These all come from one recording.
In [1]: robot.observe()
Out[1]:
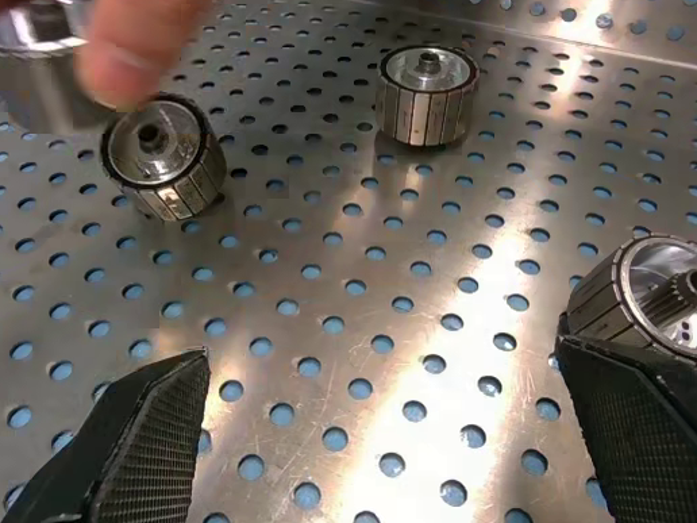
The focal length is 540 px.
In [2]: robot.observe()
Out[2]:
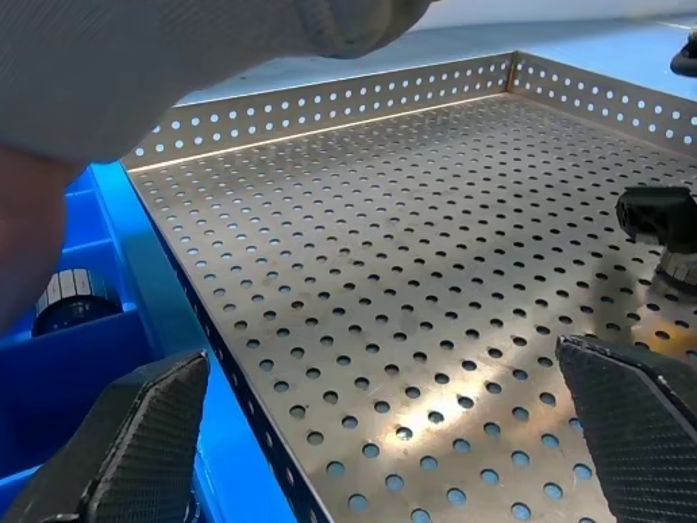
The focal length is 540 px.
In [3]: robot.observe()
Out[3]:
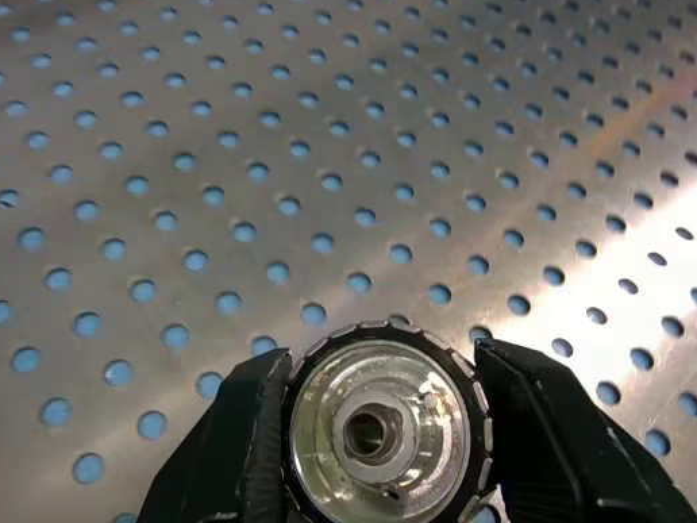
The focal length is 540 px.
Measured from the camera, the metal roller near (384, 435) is 88 millimeters away.
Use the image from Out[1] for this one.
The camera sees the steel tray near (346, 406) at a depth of 158 millimeters.
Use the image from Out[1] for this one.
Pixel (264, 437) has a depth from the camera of 152 millimeters.
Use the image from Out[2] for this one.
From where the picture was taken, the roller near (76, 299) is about 213 millimeters away.
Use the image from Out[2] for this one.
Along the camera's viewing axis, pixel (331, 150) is 470 millimeters out.
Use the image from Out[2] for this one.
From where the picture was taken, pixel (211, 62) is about 127 millimeters away.
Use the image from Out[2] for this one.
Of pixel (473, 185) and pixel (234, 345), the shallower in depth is pixel (234, 345).
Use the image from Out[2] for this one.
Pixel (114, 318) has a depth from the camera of 201 millimeters.
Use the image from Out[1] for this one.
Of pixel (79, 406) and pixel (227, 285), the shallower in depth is pixel (79, 406).
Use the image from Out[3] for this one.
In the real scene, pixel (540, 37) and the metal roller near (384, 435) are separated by 210 millimeters, point to point.
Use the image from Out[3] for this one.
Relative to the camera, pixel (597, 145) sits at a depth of 207 millimeters.
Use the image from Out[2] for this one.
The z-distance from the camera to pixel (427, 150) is 470 millimeters.
